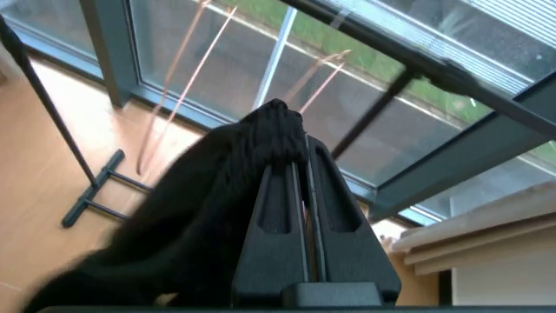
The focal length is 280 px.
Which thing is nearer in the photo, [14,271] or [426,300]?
[14,271]

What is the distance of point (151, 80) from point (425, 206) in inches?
59.87

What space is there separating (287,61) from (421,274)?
4.017 feet

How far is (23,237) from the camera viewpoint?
1.066 metres

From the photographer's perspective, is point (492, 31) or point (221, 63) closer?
point (492, 31)

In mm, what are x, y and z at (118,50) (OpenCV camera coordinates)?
(-666, -443, 1182)

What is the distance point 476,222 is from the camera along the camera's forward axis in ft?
3.337

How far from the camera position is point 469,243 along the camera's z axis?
1092 millimetres

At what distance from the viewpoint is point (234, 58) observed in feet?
3.549

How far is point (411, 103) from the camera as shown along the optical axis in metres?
0.999

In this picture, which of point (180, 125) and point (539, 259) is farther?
point (180, 125)

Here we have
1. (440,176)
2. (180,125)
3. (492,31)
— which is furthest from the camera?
(180,125)

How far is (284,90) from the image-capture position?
114.2 cm

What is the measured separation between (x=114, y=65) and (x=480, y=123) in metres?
1.436

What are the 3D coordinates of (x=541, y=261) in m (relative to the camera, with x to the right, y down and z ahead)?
(0.961, 0.382, 1.012)

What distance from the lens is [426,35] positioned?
0.769 meters

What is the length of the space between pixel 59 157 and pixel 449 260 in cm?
178.0

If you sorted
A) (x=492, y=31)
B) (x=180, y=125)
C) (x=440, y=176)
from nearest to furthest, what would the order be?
(x=492, y=31) < (x=440, y=176) < (x=180, y=125)

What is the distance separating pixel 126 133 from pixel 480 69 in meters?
1.393

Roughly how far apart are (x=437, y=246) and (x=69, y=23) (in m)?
1.933

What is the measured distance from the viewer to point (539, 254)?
1022 millimetres

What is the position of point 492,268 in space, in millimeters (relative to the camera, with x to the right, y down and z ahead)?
(904, 471, 1169)

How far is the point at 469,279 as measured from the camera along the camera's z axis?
1.243m
